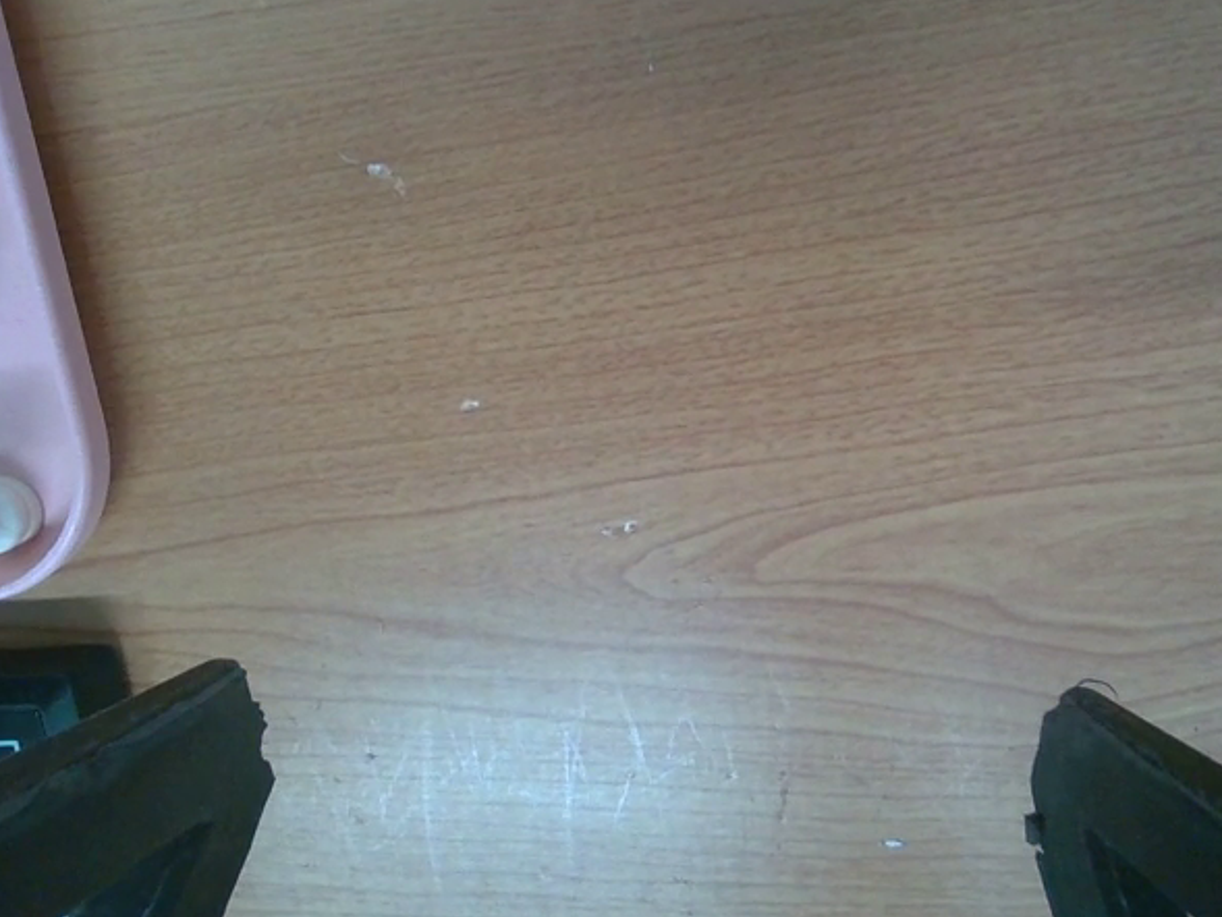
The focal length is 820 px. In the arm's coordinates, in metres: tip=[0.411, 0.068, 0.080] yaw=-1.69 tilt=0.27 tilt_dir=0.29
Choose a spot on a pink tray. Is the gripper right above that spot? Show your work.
Pink tray: at (44, 430)
Spot straight below the gripper: (695, 535)
Error right in the picture ≈ -0.138 m
Error up in the picture ≈ 0.019 m
Picture right, in the arm's axes = (cos(yaw), sin(yaw)) = (cos(-1.69), sin(-1.69)) = (-0.119, -0.993)
Picture up, in the arm's axes = (-sin(yaw), cos(yaw)) = (0.993, -0.119)
Move = error right · picture right + error up · picture up = -0.138 · (-0.119, -0.993) + 0.019 · (0.993, -0.119) = (0.035, 0.135) m
Goal = tip + move = (0.411, 0.068) + (0.035, 0.135) = (0.446, 0.203) m
Distance to move = √(0.035² + 0.135²) = 0.139 m
Lined up (within 0.02 m)? 0.139 ≥ 0.02, so no
